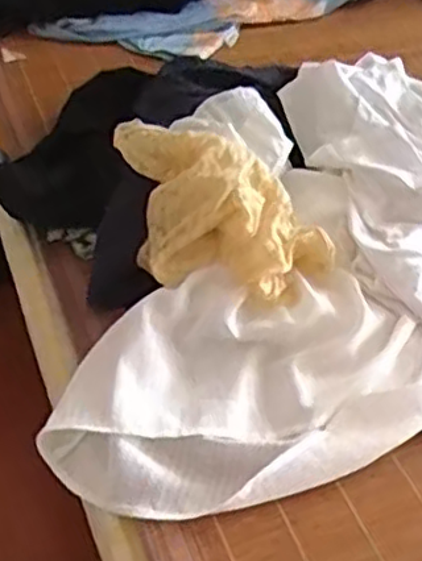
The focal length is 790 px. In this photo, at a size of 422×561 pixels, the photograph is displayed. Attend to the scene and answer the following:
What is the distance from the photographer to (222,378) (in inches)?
26.51

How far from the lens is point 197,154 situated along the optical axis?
0.704 meters

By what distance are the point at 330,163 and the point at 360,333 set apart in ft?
0.712

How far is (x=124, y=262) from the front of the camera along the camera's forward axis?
73.6cm

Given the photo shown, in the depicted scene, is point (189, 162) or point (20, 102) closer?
point (189, 162)

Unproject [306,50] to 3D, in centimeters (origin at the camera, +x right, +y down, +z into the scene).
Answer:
(14.2, -34.1, 114.1)

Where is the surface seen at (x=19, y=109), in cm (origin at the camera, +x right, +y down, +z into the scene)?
(-25.8, -22.9, 104.2)

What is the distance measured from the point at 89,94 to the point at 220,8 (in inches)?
12.62

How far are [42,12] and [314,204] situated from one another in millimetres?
573

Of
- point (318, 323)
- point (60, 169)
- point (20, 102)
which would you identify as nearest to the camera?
point (318, 323)

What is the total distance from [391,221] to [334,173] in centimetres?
8.1

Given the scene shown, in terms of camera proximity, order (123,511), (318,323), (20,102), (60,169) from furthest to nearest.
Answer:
(20,102), (60,169), (318,323), (123,511)

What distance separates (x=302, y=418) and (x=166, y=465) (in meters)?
0.113

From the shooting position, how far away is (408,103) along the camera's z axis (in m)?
0.858

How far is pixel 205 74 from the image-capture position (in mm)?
860

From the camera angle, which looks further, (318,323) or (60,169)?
(60,169)

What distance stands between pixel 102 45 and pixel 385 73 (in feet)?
1.406

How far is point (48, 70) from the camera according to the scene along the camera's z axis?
1.047m

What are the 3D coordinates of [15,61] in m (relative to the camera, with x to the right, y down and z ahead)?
(-0.259, -0.290, 1.020)

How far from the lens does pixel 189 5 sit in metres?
1.139

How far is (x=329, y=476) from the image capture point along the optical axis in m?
0.604

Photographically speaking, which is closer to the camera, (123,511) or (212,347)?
(123,511)

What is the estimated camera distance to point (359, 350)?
0.662 metres
